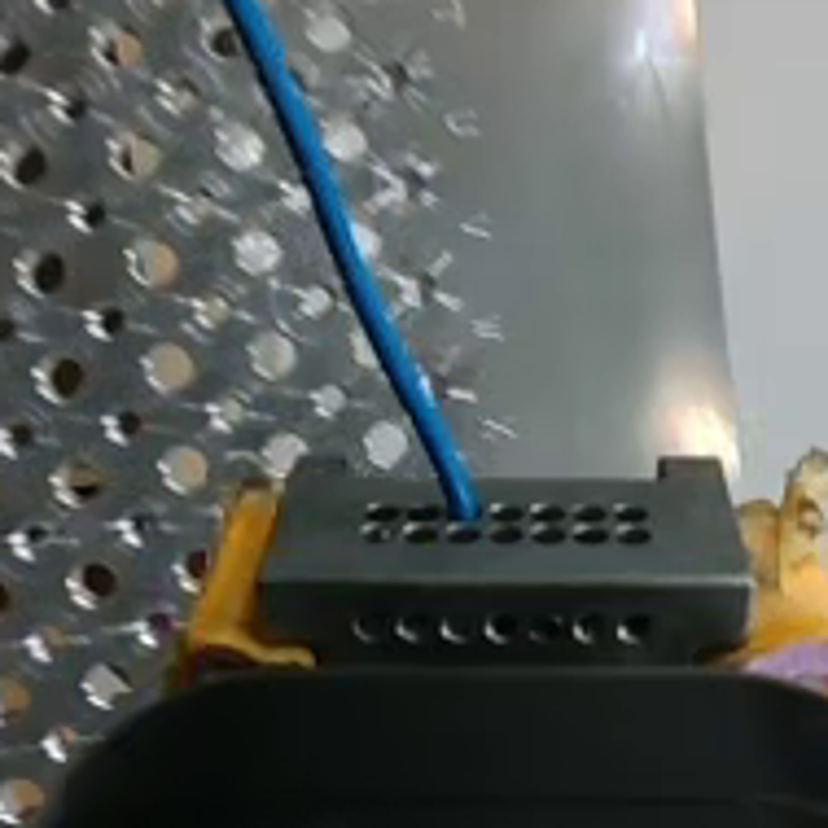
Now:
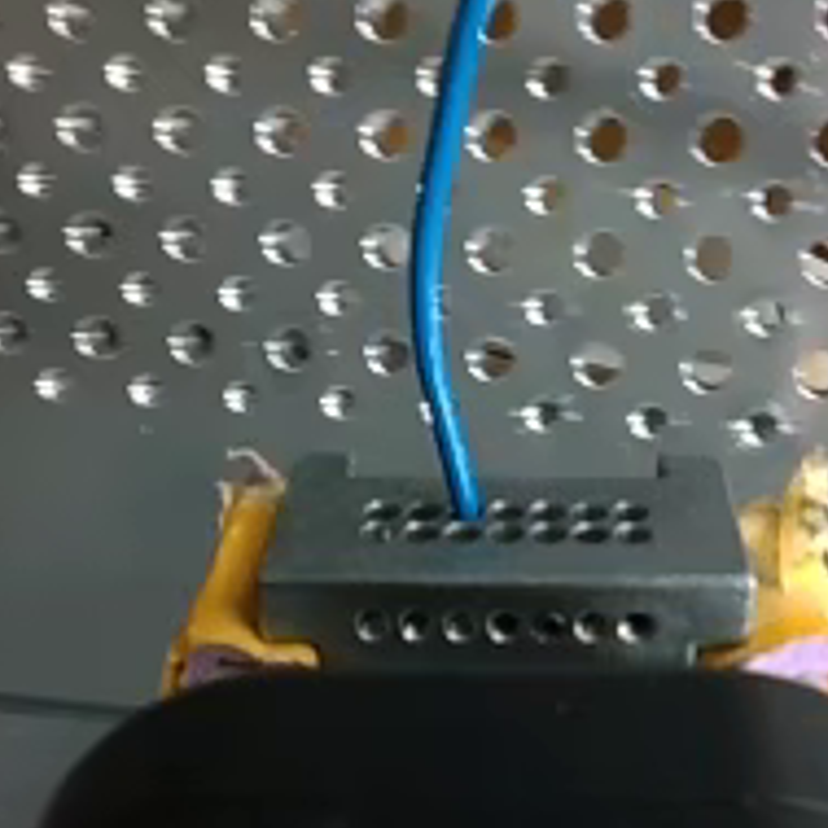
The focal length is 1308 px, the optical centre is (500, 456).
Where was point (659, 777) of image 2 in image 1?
on the gripper
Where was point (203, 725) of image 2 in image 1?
on the gripper
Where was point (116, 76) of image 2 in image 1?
out of view
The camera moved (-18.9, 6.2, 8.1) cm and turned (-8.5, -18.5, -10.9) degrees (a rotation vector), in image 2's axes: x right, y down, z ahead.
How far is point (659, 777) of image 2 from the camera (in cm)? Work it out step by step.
In image 1: it moves with the camera, so can't triangulate
Depth: about 8.0 cm
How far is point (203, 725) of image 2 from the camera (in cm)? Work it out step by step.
In image 1: it moves with the camera, so can't triangulate
Depth: about 8.5 cm
